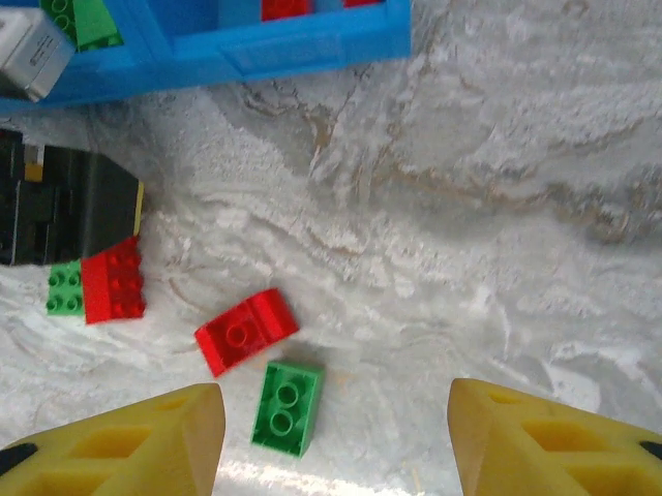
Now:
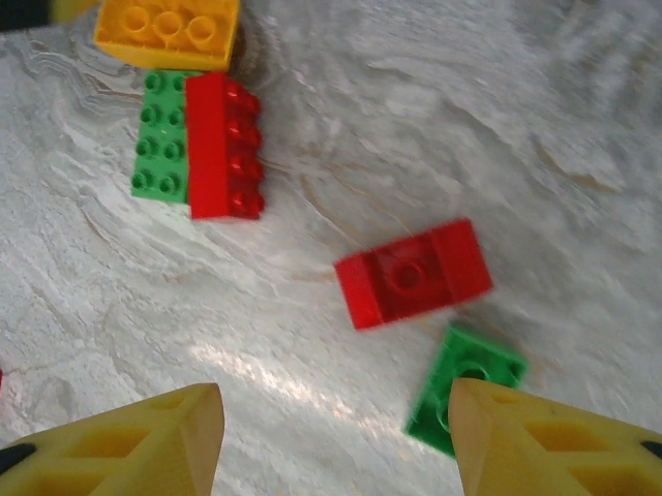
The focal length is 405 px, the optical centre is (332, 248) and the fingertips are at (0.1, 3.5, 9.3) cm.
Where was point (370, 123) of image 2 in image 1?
[209, 237]
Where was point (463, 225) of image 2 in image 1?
[273, 292]
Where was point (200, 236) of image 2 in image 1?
[104, 336]
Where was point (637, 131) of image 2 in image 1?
[363, 215]
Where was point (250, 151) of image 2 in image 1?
[129, 270]
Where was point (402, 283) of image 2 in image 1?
[237, 339]
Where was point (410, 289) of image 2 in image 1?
[241, 343]
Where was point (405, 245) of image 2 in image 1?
[234, 313]
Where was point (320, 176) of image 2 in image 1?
[182, 277]
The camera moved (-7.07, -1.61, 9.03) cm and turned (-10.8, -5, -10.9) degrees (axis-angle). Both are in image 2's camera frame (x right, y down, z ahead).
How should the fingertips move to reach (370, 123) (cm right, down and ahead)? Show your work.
In image 1: (209, 237)
Lens distortion: small
Without the rotation = (209, 237) rotated by (10.8, 5, 10.9) degrees = (255, 141)
Parallax in x = 255 - 370 = -115 px
Pixels from centre = 255 - 332 = -77 px
Depth = (focal length × move right - pixels from centre × move ahead) / parallax = (405 × (-7.07) - (-77) × 9.03) / (-115) = (-2863.35 - (-695.31)) / (-115) = -2168.04 / (-115) = 18.9 cm
Right of the camera = (x - centre x) × depth / focal length = (370 - 332) × 18.9 / 405 = 1.8 cm
Down from the camera = (y - centre y) × depth / focal length = (123 - 248) × 18.9 / 405 = -5.8 cm
From the fingertips = (right, down, depth) - fingertips = (1.8, -5.8, 18.9) - (0.1, 3.5, 9.3) = (1.7, -9.3, 9.6) cm
Is that point where the fingertips would close? no
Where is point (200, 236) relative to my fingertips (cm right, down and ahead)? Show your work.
In image 1: (104, 336)
Lens distortion: small
Without the rotation = (104, 336) rotated by (10.8, 5, 10.9) degrees = (146, 218)
Parallax in x = 146 - 200 = -54 px
Pixels from centre = 146 - 332 = -186 px
Depth = (focal length × move right - pixels from centre × move ahead) / parallax = (405 × (-7.07) - (-186) × 9.03) / (-54) = (-2863.35 - (-1679.58)) / (-54) = -1183.77 / (-54) = 21.9 cm
Right of the camera = (x - centre x) × depth / focal length = (200 - 332) × 21.9 / 405 = -7.1 cm
Down from the camera = (y - centre y) × depth / focal length = (236 - 248) × 21.9 / 405 = -0.6 cm
From the fingertips = (right, down, depth) - fingertips = (-7.1, -0.6, 21.9) - (0.1, 3.5, 9.3) = (-7.2, -4.1, 12.6) cm
Is that point where the fingertips would close? no
